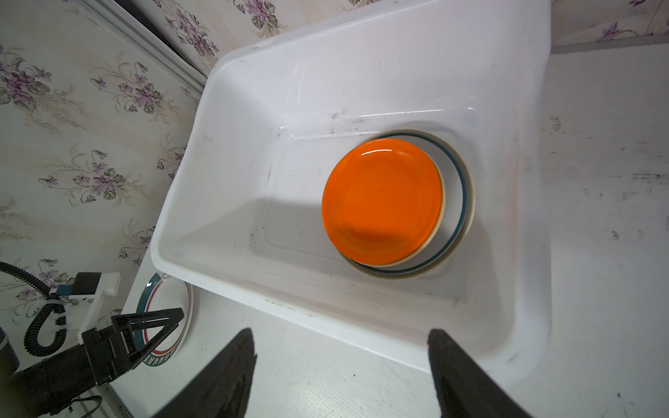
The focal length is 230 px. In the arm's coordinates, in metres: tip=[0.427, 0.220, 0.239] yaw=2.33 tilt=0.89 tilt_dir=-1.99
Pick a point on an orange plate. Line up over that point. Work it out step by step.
Orange plate: at (382, 201)
Spot straight below the gripper: (416, 311)
Gap right in the picture ≈ -0.022 m
Gap up in the picture ≈ 0.122 m
Picture right, in the arm's axes = (cos(yaw), sin(yaw)) = (cos(2.33), sin(2.33)) = (-0.688, 0.725)
Picture up, in the arm's axes = (-sin(yaw), cos(yaw)) = (-0.725, -0.688)
Move = gap right × picture right + gap up × picture up = -0.022 × (-0.688, 0.725) + 0.122 × (-0.725, -0.688) = (-0.073, -0.100) m
New position = tip + move = (0.427, 0.220) + (-0.073, -0.100) = (0.354, 0.120) m
Length of the move = √((-0.073)² + (-0.100)²) = 0.124 m
Lined up to begin with (within 0.02 m)? 0.124 ≥ 0.02, so no
